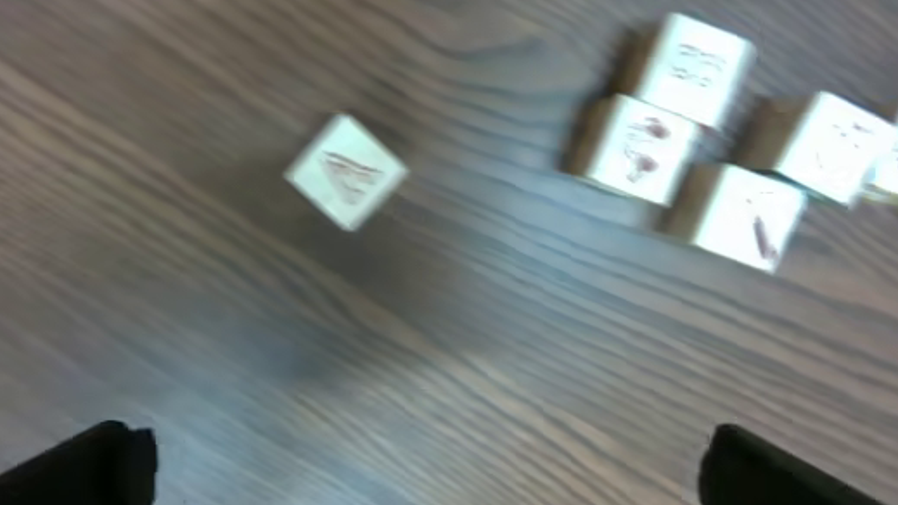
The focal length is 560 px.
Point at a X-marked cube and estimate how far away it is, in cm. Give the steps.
Location: (637, 151)
Endpoints: (588, 132), (684, 167)
Apparent span = sqrt((684 - 588)**2 + (167 - 132)**2) = 102 px
Real span ~ 3.5 cm
Depth = focal length * real span / apparent span = 560 * 3.5 / 102 = 19.2 cm
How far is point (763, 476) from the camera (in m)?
0.08
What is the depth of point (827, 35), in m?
0.22
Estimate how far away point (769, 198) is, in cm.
19.7
